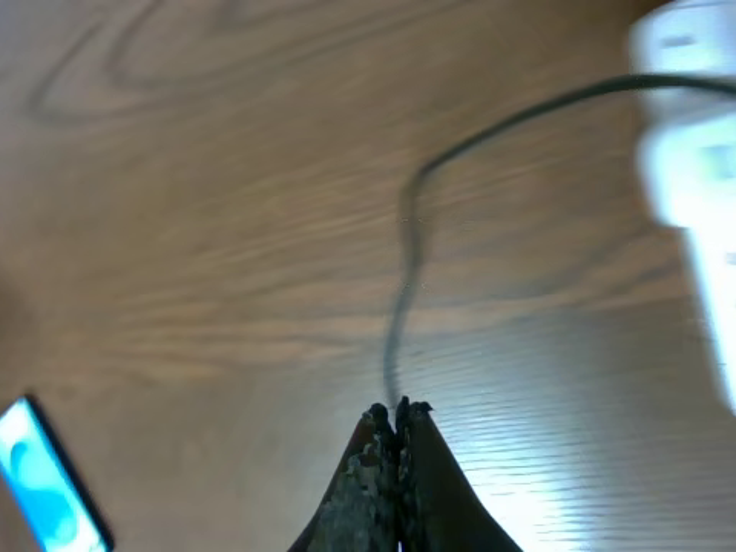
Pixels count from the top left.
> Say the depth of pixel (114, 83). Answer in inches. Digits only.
15.2
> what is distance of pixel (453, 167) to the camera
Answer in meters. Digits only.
0.299
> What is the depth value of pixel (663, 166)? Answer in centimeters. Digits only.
21.3
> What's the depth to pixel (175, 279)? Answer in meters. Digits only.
0.381
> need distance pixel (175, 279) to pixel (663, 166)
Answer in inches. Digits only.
12.8
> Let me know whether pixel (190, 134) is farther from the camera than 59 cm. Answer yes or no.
No
